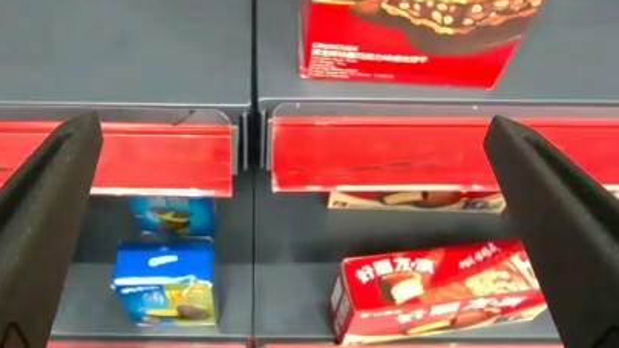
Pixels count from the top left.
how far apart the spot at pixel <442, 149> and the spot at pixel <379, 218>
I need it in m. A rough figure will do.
0.40 meters.
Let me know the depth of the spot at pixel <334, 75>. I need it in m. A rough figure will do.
0.25 meters.
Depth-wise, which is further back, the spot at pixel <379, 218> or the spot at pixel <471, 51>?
The spot at pixel <379, 218>.
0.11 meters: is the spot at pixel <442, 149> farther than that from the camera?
Yes.
